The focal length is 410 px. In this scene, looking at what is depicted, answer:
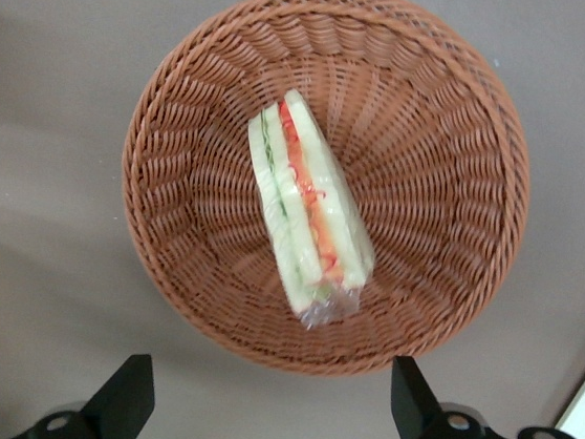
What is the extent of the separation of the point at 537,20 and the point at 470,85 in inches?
3.61

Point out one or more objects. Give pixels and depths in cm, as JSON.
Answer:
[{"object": "basket", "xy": [460, 184], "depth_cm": 31.2}, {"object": "sandwich", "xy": [308, 218], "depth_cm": 24.6}]

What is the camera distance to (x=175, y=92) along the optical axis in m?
0.28

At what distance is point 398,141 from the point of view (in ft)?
1.00

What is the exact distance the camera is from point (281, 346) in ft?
1.16

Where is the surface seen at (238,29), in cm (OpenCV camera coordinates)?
(-3.4, -11.9, 26.0)

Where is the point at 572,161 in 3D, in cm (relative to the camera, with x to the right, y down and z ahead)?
(21.9, -4.5, 30.9)

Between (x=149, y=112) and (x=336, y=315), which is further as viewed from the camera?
(x=149, y=112)

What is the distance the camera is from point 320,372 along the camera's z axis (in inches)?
13.52

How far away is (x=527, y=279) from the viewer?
0.35 meters

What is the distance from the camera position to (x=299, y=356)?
0.35m

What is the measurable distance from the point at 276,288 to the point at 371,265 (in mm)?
128

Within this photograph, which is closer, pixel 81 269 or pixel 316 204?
pixel 316 204

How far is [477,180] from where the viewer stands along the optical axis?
0.29 meters

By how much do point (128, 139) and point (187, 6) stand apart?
0.11 metres

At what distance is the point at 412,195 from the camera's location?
317mm

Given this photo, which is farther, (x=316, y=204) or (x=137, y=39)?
(x=137, y=39)

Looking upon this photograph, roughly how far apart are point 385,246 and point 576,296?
180 mm
